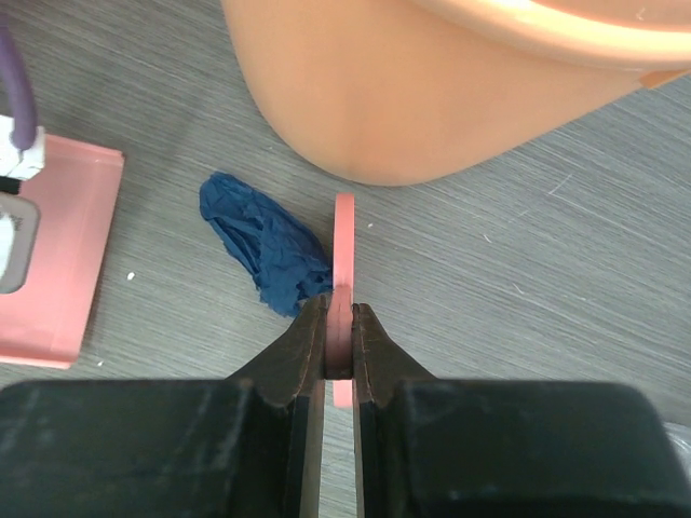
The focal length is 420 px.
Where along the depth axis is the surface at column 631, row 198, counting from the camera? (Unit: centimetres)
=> 35.9 centimeters
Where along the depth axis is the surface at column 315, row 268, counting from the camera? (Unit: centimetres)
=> 28.0 centimeters
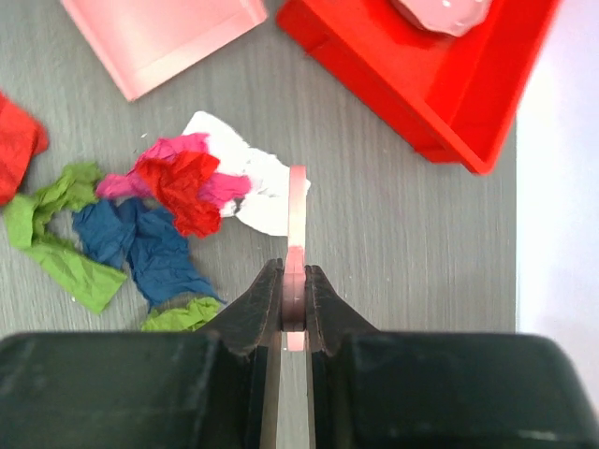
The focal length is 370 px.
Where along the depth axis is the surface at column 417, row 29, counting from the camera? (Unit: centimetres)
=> 43.7 centimeters
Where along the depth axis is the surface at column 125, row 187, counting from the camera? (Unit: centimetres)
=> 29.0 centimeters
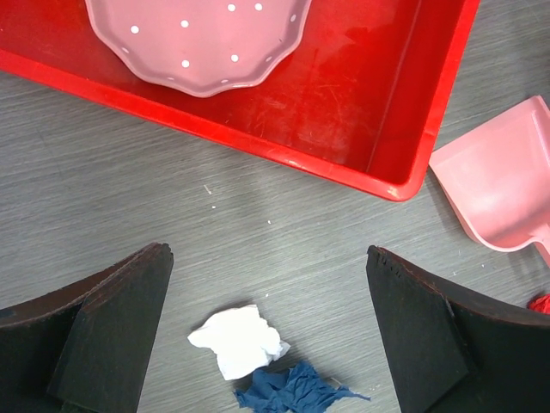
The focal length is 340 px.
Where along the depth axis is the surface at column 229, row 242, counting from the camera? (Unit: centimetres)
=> 32.8 centimeters
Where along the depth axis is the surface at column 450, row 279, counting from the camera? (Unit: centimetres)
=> 36.1 centimeters
